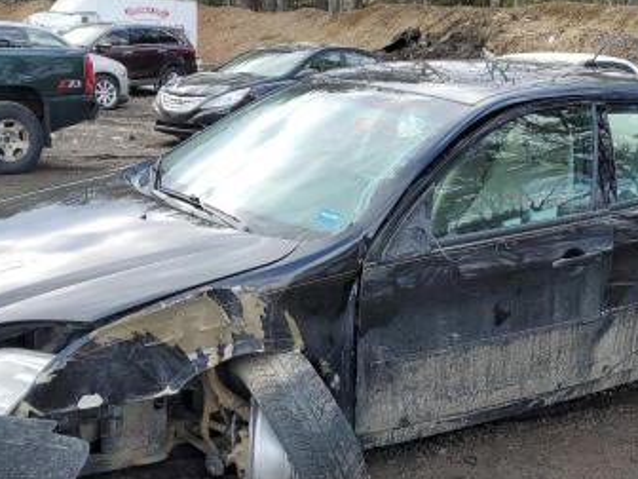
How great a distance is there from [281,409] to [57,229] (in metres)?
1.17

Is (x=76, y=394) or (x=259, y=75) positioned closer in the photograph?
(x=76, y=394)

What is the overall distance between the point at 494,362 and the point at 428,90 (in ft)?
3.99

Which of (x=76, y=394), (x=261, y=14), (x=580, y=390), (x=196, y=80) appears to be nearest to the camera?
(x=76, y=394)

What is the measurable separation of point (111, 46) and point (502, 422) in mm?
17983

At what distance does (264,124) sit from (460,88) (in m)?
0.89

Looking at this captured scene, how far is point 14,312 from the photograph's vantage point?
10.3ft

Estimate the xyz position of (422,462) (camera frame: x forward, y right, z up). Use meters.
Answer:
(3.96, 0.41, -0.87)

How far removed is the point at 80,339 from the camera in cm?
307

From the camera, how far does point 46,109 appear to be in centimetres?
1113

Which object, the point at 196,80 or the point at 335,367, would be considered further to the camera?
the point at 196,80

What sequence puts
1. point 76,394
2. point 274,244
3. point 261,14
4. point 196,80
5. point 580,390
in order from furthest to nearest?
point 261,14, point 196,80, point 580,390, point 274,244, point 76,394

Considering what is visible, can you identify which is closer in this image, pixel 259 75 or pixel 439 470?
pixel 439 470

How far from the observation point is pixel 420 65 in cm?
504

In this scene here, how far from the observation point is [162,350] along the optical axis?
318 centimetres

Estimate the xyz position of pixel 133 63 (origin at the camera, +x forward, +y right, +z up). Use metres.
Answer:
(21.46, -3.81, 3.60)

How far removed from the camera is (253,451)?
3.40 m

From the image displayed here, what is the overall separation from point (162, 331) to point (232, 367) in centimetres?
35

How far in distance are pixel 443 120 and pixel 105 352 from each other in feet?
5.50

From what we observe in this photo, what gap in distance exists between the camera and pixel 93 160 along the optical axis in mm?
12534

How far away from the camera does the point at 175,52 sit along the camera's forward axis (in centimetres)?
2217

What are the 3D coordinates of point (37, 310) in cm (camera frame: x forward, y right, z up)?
(314, -86, -22)

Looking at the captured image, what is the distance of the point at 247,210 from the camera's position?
395 centimetres
